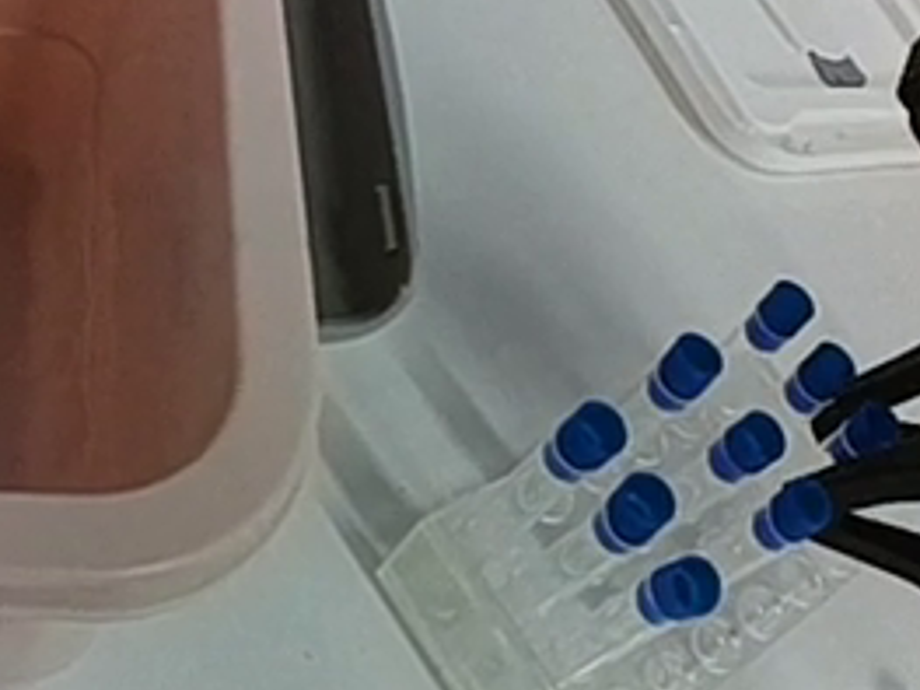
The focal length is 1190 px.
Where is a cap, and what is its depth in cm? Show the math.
Pixel: (592, 436)
Endpoints: (554, 474), (618, 410)
Span in the image = sqrt((618 - 554)^2 + (474 - 410)^2) = 91 px
True span ≈ 1.9 cm
Distance = focal length * true span / span in the image = 1190 * 1.9 / 91 = 24.8 cm
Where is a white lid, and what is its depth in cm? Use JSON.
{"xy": [778, 1], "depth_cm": 49.9}
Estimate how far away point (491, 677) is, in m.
0.300
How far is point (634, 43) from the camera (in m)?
0.454
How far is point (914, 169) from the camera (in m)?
0.479
